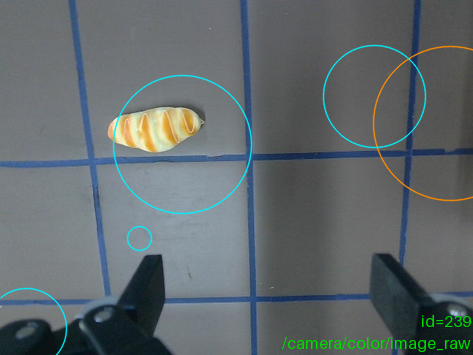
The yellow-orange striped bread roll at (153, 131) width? ~2.4 inches
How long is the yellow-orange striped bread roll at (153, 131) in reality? ~5.4 inches
